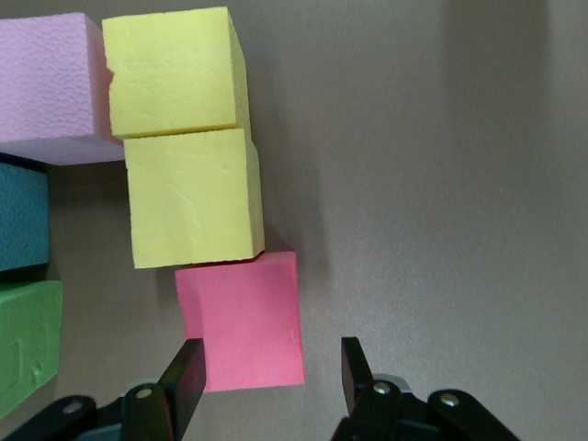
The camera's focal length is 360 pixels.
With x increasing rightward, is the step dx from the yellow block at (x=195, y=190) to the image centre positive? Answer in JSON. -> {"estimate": "yes"}
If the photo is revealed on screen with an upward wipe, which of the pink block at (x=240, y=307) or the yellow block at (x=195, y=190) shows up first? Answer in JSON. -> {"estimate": "the pink block"}
